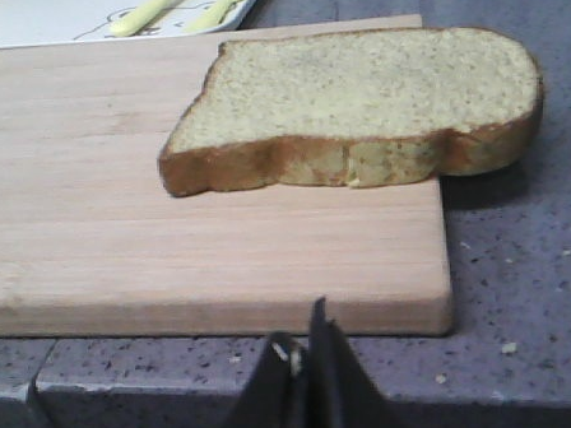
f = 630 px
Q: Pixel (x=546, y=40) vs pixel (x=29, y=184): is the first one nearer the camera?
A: no
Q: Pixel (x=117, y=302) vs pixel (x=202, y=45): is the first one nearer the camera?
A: yes
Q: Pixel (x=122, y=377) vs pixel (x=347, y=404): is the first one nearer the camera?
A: no
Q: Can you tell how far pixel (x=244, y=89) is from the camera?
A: approx. 276mm
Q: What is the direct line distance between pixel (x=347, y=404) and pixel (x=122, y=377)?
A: approx. 121mm
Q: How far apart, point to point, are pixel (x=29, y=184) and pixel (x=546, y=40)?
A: approx. 285mm
